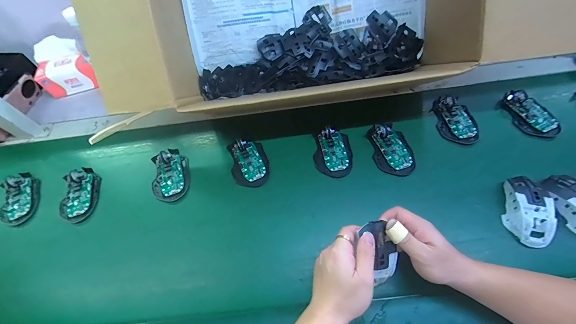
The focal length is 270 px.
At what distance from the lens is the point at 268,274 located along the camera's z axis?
0.46 m

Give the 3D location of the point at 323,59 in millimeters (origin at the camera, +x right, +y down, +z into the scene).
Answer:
(76, -222, 591)

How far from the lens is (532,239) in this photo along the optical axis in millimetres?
424

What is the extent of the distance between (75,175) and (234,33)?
0.44m

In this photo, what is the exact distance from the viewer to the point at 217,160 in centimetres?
57.9

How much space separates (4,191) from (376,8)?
0.87 m

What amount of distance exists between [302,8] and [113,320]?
0.69m

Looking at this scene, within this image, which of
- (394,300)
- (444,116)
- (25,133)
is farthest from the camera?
(25,133)

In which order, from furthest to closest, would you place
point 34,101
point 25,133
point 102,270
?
point 34,101, point 25,133, point 102,270

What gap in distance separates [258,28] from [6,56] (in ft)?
2.22

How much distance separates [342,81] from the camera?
58.6 centimetres

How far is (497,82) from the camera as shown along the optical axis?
1.929 ft

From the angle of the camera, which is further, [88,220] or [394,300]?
[88,220]

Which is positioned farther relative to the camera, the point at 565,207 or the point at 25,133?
the point at 25,133

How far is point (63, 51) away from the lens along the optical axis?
665 mm

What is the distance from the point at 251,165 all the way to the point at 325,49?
29.9cm

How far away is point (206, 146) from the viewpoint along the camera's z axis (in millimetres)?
597

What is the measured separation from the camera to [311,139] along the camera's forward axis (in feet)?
1.89

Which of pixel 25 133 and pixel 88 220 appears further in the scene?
pixel 25 133

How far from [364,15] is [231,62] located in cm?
30.8

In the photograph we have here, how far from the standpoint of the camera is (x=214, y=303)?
1.459 ft

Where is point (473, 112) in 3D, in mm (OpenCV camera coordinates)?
(382, -102, 564)

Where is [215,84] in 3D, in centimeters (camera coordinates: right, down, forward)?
(-16.5, -17.4, 61.9)
